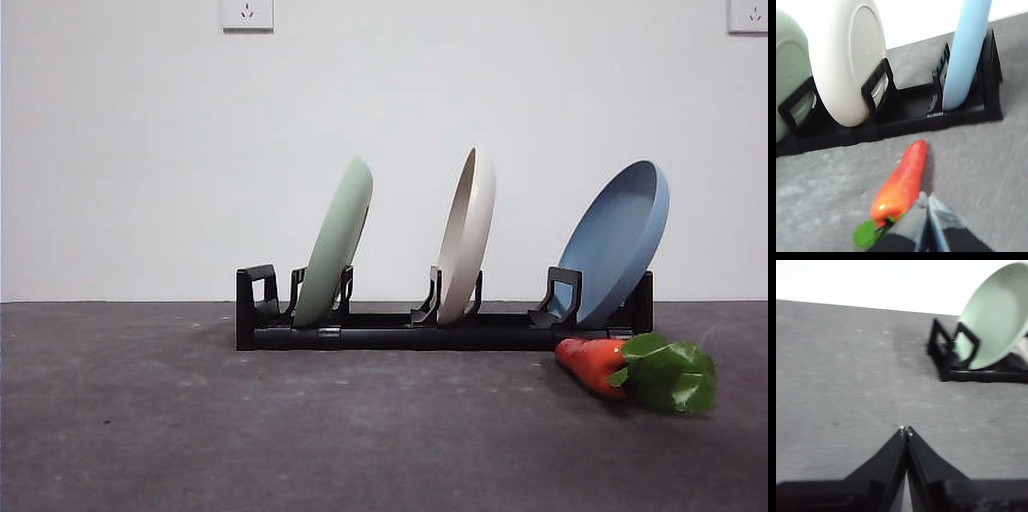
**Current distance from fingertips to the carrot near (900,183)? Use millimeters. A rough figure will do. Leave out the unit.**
171

